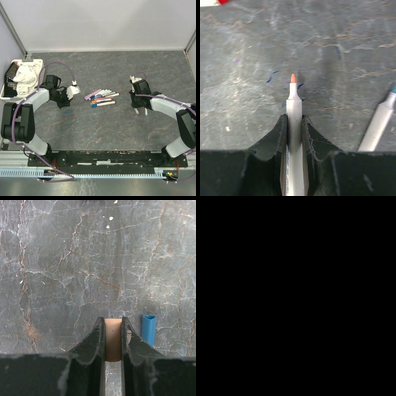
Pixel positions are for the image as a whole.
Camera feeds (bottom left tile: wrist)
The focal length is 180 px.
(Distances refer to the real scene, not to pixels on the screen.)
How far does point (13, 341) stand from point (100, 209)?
0.157m

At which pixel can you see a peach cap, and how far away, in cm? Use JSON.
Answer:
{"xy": [113, 337], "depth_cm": 11.6}

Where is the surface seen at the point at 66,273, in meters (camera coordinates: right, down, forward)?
(-0.029, -0.023, 0.167)

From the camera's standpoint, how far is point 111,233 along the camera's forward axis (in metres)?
0.152

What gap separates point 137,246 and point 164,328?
83 mm

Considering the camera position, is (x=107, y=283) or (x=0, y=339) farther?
(x=0, y=339)

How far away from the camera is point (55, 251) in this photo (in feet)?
0.538

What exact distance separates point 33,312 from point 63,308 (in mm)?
31

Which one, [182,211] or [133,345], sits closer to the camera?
[133,345]

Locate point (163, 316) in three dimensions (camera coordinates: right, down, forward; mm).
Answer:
(63, 18, 164)

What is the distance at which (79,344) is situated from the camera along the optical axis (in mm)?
91

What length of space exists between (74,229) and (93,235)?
0.017 m

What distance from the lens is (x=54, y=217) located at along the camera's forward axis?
15.6 cm

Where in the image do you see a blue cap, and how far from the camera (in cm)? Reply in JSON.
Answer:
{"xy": [148, 328], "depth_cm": 16.1}

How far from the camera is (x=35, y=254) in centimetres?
16.7

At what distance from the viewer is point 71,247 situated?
0.526 feet

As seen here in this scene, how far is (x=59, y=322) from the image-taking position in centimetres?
18.1

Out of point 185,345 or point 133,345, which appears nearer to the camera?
point 133,345

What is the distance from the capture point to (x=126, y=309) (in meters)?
0.167
